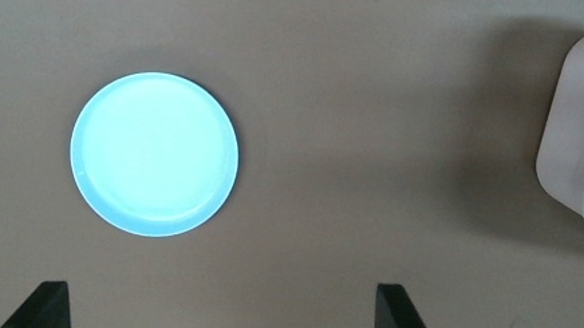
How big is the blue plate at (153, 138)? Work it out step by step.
Physical size: about 18.5 cm
Opposite edges: (71, 154), (237, 154)
Apparent size = 237 - 71 = 166 px
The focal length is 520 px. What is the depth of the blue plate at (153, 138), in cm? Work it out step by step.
Depth = focal length * physical size / apparent size = 520 * 18.5 / 166 = 58.0 cm
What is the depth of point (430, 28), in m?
0.572
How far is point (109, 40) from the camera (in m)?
0.574
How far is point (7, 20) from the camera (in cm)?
57.0
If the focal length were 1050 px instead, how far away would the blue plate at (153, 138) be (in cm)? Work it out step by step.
Depth = focal length * physical size / apparent size = 1050 * 18.5 / 166 = 117.0 cm
